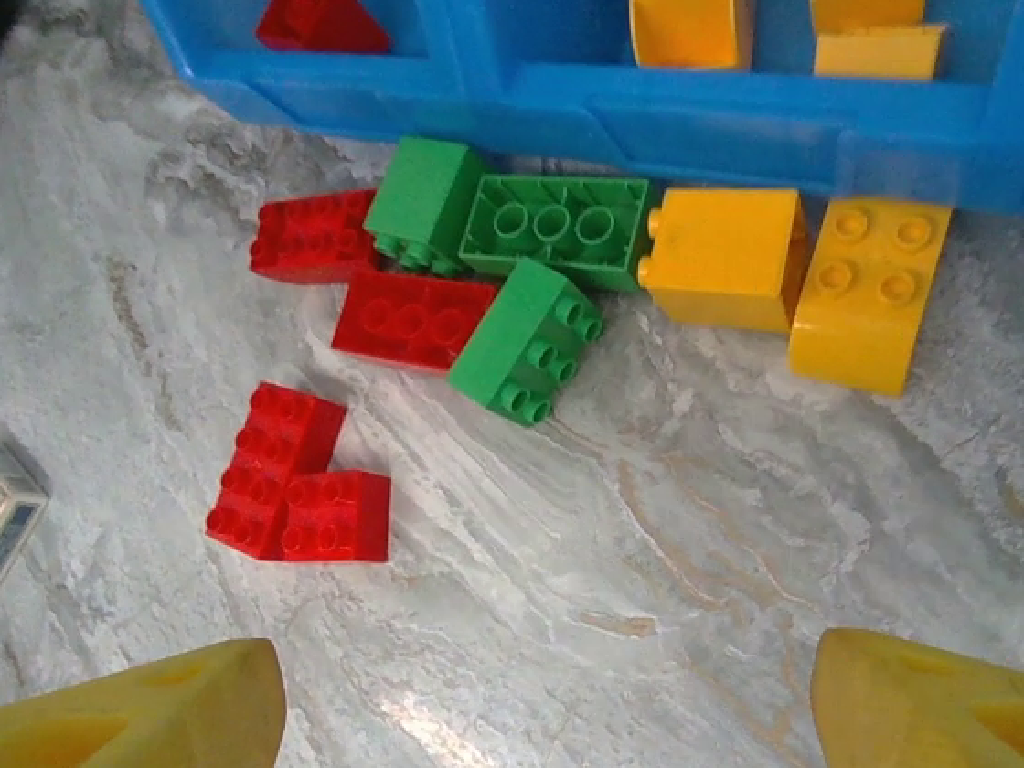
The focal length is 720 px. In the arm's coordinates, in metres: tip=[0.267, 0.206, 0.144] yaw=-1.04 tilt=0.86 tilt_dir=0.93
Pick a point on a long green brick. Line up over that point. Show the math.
Long green brick: pixel (553, 231)
Going straight down, the gripper lands at: (731, 653)
Offset right in the picture ≈ -0.043 m
Offset up in the picture ≈ 0.140 m
Picture right, in the arm's axes = (cos(yaw), sin(yaw)) = (cos(-1.04), sin(-1.04)) = (0.506, -0.862)
Picture up, in the arm's axes = (-sin(yaw), cos(yaw)) = (0.862, 0.506)
Move = offset right * picture right + offset up * picture up = -0.043 * (0.506, -0.862) + 0.140 * (0.862, 0.506) = (0.099, 0.108) m
Goal = tip + move = (0.267, 0.206) + (0.099, 0.108) = (0.366, 0.314) m
Distance to move = sqrt(0.099^2 + 0.108^2) = 0.147 m
Lined up before the move (within 0.02 m)? 0.147 >= 0.02, so no
